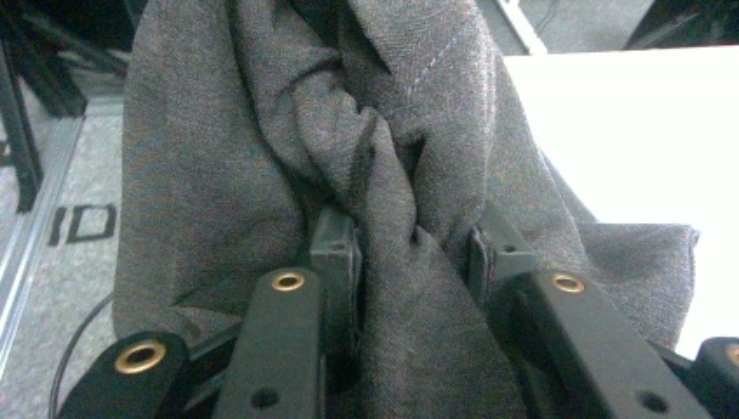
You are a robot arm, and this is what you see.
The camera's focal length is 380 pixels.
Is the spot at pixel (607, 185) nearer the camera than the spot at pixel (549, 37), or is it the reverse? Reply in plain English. The spot at pixel (607, 185) sits closer.
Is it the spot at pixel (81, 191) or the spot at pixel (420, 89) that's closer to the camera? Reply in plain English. Should be the spot at pixel (420, 89).
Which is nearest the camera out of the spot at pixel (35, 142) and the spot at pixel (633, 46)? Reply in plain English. The spot at pixel (35, 142) is nearer the lens.
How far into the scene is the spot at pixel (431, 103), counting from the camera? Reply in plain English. It's 8.6 centimeters away.
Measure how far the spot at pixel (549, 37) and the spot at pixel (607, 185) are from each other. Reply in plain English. Roughly 156.9 centimeters in a straight line.
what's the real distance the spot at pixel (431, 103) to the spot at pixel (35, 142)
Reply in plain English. Close to 134.3 centimeters.
